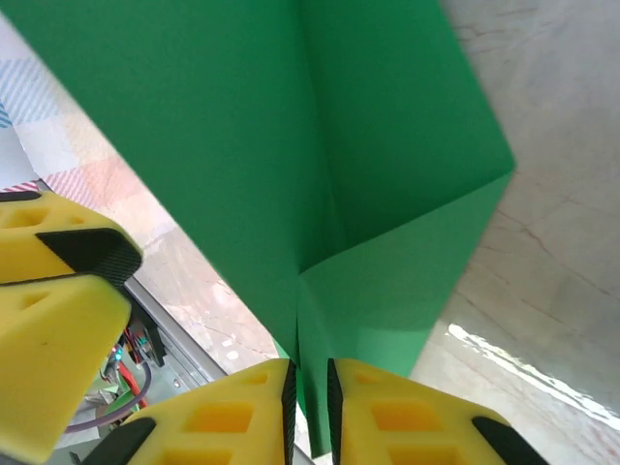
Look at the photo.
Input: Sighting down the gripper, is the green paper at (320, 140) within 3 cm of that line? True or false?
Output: False
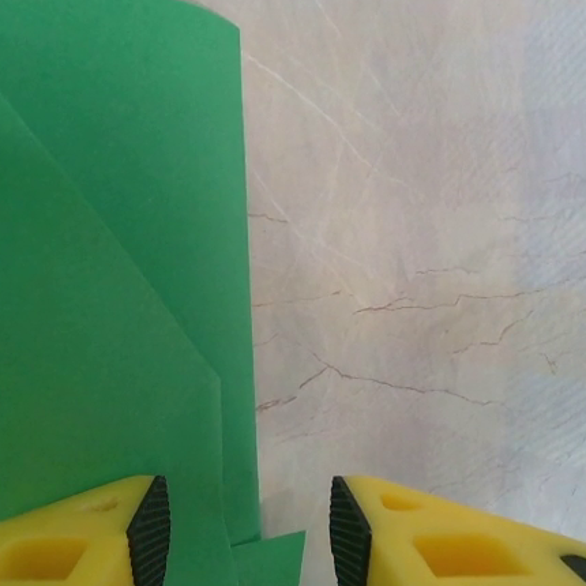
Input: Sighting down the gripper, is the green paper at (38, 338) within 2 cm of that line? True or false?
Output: False
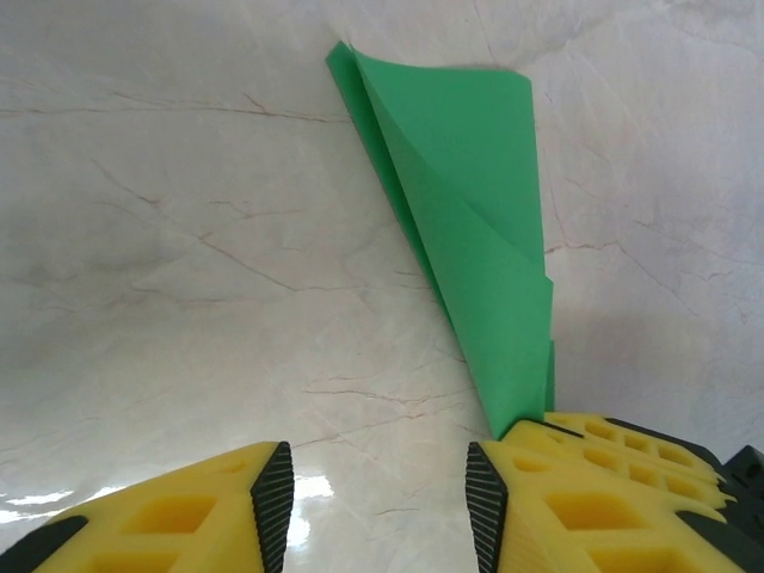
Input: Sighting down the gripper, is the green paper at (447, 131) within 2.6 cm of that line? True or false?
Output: False
